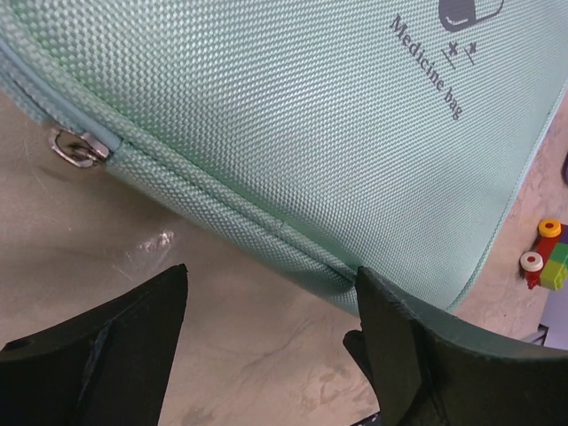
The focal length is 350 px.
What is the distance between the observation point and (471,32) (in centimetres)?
16.9

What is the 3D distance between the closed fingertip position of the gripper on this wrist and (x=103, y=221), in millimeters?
84

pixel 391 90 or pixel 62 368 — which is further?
pixel 391 90

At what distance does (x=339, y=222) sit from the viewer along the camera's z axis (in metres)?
0.140

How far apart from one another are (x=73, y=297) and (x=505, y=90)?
0.252 meters

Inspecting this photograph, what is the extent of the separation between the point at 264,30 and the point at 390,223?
3.76 inches

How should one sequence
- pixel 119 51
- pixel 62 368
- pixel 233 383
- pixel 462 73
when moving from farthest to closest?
1. pixel 233 383
2. pixel 462 73
3. pixel 119 51
4. pixel 62 368

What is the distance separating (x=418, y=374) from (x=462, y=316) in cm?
40.9

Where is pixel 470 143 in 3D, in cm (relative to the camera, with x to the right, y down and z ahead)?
(9.6, -3.9, 18.3)

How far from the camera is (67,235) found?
15.5 cm

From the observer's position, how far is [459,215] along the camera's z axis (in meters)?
0.189

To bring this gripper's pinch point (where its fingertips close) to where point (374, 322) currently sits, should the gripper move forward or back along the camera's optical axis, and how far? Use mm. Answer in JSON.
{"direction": "back", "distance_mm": 29}

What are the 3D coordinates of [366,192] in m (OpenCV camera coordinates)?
(0.032, -0.010, 0.146)

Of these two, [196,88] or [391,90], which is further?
[391,90]

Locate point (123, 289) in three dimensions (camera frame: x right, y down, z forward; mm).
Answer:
(-85, 38, 175)

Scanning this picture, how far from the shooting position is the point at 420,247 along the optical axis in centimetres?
17.4

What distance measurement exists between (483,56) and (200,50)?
150 mm

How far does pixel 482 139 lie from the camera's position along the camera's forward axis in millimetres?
188

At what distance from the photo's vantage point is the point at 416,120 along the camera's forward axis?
158mm

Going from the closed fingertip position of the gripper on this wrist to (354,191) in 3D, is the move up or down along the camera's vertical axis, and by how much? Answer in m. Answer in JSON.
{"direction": "up", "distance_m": 0.034}

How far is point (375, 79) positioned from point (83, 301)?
168 mm

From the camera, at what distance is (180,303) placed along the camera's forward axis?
137mm

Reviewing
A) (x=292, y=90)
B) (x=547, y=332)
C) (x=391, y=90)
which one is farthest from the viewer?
(x=547, y=332)

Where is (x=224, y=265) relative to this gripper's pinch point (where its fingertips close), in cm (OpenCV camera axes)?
(-3.1, 0.6, 6.0)

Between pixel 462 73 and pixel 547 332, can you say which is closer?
pixel 462 73

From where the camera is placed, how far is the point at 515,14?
0.187 m

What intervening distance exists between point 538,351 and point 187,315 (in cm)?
17.7
